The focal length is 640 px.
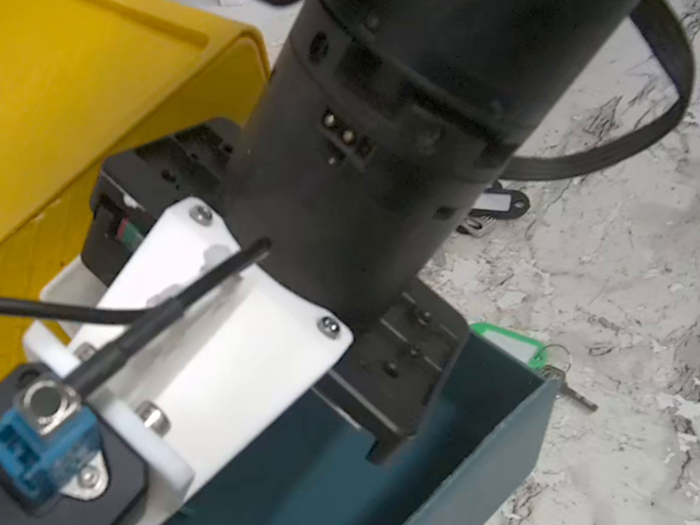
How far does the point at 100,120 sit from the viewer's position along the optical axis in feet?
0.687

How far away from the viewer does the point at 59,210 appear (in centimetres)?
19.2

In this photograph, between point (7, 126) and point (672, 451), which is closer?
point (7, 126)

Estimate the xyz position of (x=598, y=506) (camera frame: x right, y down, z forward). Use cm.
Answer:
(11.6, 11.2, 32.5)

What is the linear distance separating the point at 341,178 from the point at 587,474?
26.5cm

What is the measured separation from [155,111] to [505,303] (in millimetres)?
260

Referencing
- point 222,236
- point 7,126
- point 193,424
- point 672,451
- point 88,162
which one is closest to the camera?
point 193,424

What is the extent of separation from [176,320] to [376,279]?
1.75 inches

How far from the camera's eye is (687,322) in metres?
0.383

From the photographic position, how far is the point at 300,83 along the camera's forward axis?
0.412 ft

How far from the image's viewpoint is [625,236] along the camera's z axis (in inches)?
16.67

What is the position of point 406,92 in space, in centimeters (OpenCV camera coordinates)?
(0.8, -2.6, 11.8)

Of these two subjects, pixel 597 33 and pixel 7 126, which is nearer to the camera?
pixel 597 33

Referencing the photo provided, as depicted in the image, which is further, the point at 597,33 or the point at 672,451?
the point at 672,451

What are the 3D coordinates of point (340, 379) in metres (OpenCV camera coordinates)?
(-0.003, 0.026, 0.147)

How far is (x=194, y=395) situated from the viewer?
0.120m

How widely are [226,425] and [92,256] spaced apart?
0.210 ft

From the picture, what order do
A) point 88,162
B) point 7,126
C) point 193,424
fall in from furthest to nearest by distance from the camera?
point 7,126, point 88,162, point 193,424

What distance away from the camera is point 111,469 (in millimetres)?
95

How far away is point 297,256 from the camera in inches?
5.32

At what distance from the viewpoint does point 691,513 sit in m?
0.319

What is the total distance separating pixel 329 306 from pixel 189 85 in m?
0.109
